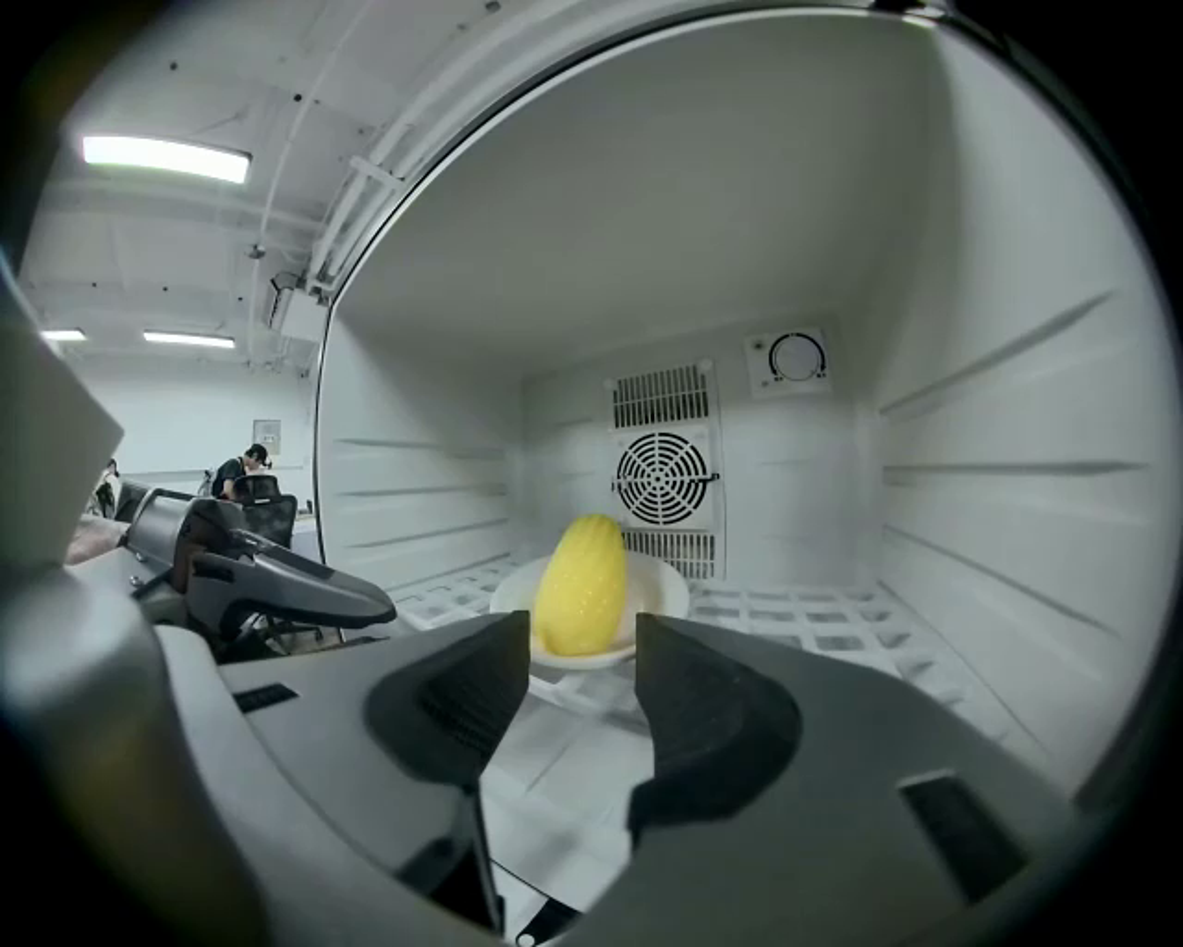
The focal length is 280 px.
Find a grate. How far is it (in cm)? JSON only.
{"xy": [812, 620], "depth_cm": 12.7}
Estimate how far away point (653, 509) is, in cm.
24.1
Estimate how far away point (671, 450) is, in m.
0.231
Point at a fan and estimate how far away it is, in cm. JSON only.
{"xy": [666, 478], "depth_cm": 23.2}
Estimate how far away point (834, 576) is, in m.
0.169
